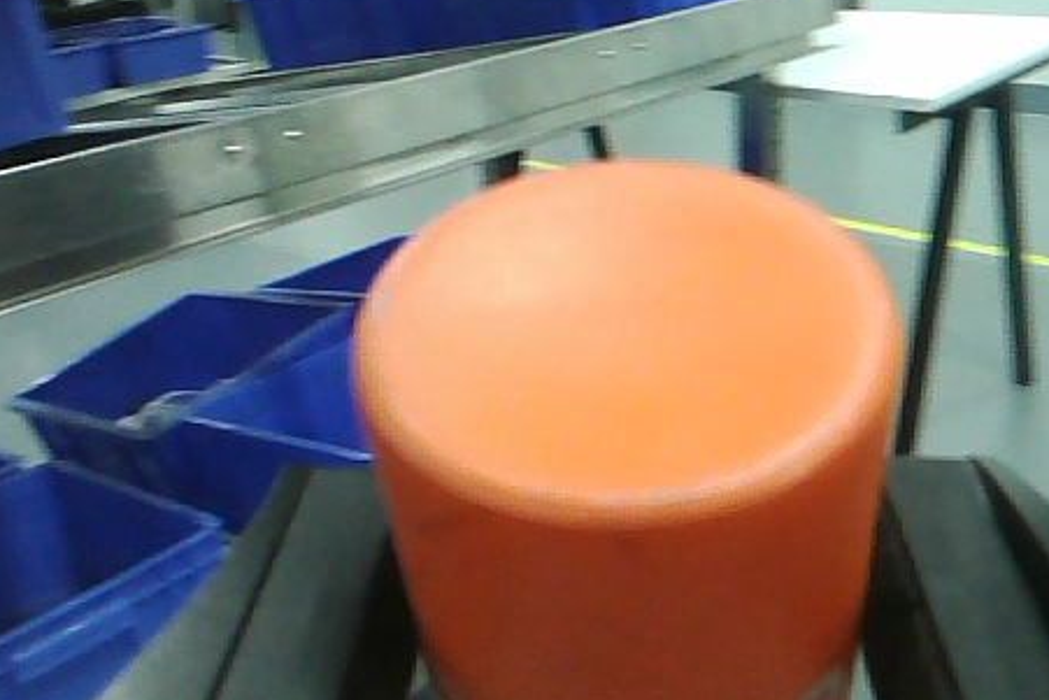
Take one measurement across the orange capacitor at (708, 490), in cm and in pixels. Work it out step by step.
Physical size ≈ 3.7 cm
Edge pixels: (382, 490), (885, 490)
Size in pixels = 885 - 382 = 503 px
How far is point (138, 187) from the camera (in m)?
0.846
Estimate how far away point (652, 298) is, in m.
0.087
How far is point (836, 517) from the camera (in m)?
0.080
